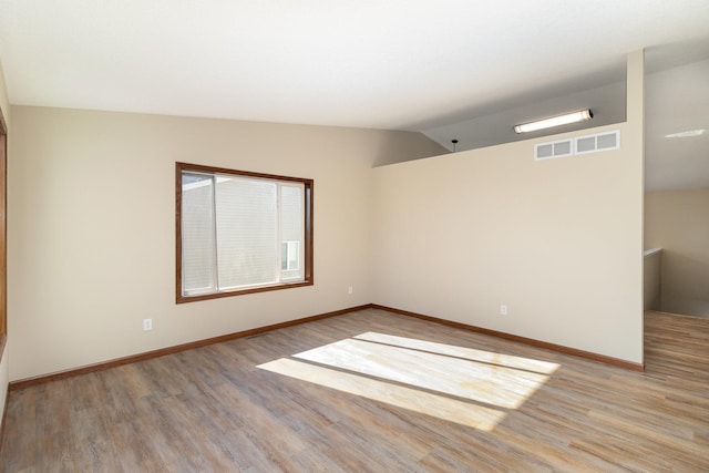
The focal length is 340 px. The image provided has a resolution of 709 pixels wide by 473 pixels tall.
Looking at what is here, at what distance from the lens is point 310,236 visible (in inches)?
196

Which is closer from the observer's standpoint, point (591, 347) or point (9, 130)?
point (9, 130)

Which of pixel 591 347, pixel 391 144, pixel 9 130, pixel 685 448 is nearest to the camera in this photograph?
pixel 685 448

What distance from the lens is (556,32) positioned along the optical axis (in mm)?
2566

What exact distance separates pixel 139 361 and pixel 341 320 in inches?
101

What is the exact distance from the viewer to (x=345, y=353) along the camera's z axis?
3699mm

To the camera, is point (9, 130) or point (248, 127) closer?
point (9, 130)

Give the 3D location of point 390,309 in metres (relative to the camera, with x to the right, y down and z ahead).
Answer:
(0.59, 1.20, 5.55)

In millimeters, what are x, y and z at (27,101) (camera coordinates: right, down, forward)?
(-2731, -1128, 2824)

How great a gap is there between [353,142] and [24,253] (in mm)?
4143

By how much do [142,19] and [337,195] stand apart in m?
3.56

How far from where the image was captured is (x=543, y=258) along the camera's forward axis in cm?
388

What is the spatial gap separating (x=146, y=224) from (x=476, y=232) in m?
3.88

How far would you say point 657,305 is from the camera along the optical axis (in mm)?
7266

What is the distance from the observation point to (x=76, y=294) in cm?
313

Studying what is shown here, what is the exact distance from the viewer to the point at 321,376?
3.14m

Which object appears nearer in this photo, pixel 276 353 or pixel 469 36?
pixel 469 36

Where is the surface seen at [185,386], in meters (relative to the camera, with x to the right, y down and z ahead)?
(-1.47, 1.30, 2.94)

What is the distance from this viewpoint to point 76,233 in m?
3.12

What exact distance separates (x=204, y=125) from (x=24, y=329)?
254 centimetres

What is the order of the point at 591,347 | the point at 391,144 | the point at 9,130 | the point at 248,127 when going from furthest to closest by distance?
the point at 391,144, the point at 248,127, the point at 591,347, the point at 9,130

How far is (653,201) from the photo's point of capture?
23.9 feet

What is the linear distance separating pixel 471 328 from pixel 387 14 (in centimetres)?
379
